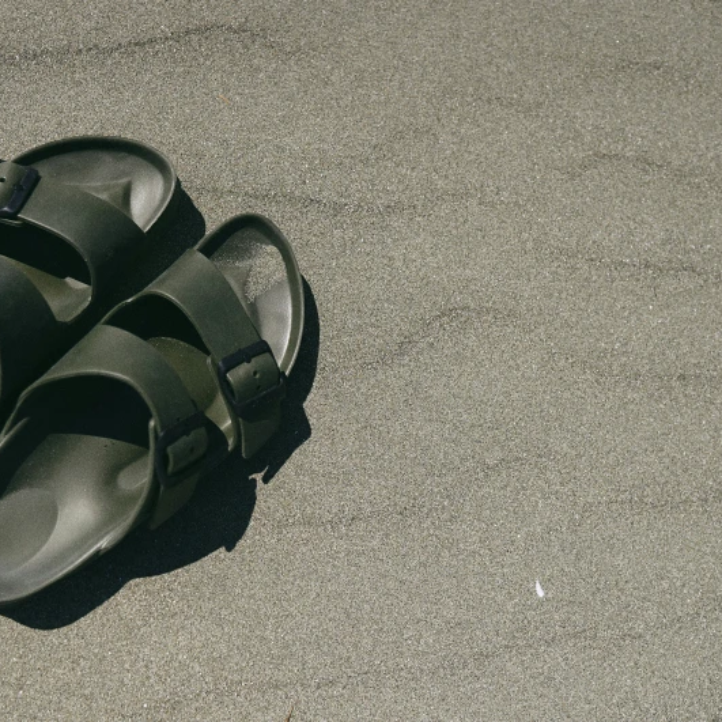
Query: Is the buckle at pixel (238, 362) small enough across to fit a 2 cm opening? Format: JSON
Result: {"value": false}
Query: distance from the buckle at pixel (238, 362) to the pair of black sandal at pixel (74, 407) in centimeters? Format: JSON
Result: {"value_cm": 9.9}
